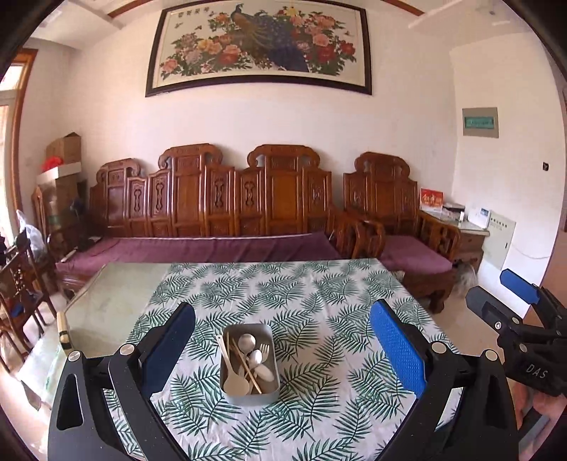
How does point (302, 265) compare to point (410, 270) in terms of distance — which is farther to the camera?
point (410, 270)

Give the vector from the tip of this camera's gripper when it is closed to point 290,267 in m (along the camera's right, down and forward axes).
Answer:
(0.029, 0.075, 0.783)

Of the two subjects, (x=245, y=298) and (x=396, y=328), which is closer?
(x=396, y=328)

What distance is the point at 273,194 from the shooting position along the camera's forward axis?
1.527 m

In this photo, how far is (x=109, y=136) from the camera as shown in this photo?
4.182 feet

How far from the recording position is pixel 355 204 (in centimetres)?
158.7

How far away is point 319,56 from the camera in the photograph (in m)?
1.213

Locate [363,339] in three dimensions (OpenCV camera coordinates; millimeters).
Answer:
(225, 274, 540)

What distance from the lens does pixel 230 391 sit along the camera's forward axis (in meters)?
0.364

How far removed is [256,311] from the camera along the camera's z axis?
653 mm

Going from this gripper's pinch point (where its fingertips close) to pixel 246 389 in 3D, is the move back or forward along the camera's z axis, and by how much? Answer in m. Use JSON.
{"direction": "forward", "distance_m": 0.239}

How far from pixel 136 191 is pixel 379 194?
76.64 inches

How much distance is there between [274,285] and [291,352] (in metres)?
0.312

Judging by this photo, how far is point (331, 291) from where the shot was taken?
76.1cm

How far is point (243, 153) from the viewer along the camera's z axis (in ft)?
4.891

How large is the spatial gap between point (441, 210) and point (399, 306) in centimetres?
148.3

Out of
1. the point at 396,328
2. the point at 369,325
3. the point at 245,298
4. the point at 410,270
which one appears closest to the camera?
the point at 396,328

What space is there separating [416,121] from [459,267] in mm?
1321

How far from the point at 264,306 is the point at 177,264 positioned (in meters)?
0.479

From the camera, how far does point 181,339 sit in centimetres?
9.3

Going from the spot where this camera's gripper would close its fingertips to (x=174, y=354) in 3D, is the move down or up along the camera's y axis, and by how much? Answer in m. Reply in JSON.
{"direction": "down", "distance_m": 0.019}

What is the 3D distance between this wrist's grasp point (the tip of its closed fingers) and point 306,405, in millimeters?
390

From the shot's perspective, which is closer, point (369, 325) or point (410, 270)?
point (369, 325)

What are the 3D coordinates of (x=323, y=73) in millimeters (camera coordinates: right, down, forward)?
(302, -1272, 1279)

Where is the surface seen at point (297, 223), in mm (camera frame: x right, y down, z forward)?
(105, -131, 1569)

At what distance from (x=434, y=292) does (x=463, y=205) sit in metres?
1.048

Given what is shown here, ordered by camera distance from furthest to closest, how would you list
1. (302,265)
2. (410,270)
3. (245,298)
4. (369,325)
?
(410,270)
(302,265)
(245,298)
(369,325)
